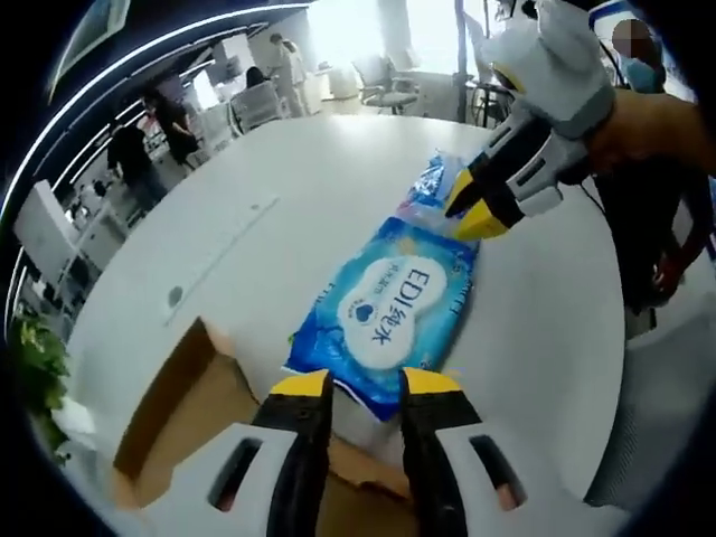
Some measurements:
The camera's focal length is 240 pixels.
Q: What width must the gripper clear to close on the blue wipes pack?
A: approx. 118 millimeters
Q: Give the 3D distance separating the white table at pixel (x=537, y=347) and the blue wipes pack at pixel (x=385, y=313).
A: approx. 156 millimeters
